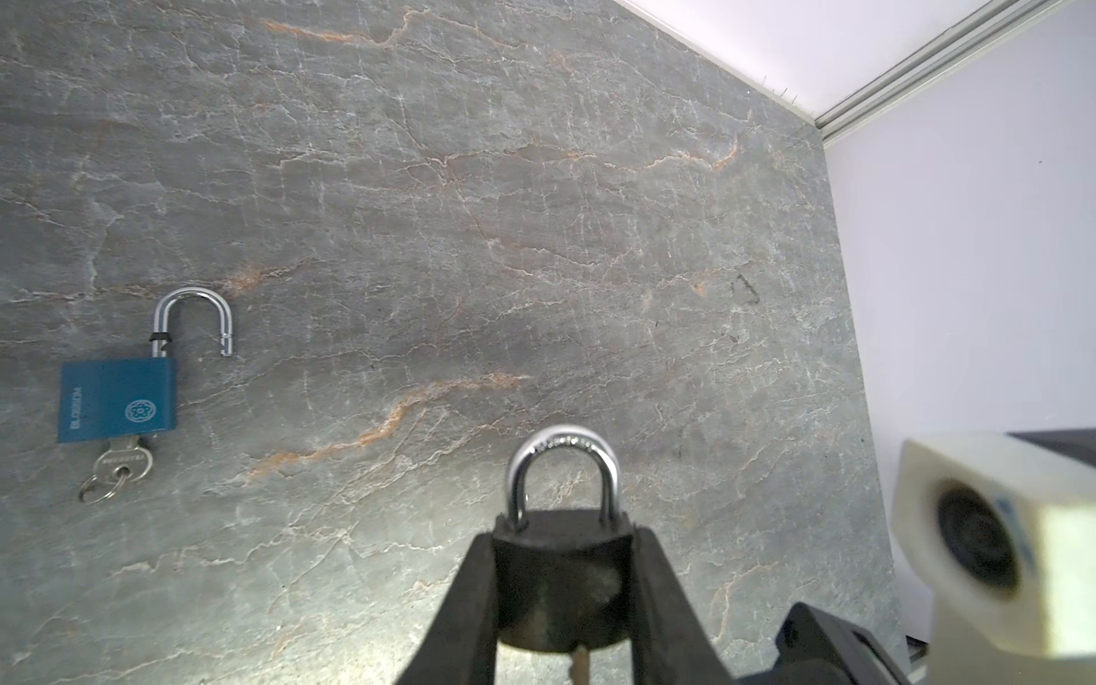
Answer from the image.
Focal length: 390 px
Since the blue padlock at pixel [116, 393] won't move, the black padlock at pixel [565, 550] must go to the left in the image to meet it.
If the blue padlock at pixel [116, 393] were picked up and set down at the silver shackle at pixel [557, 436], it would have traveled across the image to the right.
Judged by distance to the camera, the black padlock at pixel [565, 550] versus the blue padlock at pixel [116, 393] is closer.
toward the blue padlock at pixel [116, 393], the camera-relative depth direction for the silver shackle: farther
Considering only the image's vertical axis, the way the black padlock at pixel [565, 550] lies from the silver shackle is down.
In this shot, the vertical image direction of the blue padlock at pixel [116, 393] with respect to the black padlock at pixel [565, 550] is up.
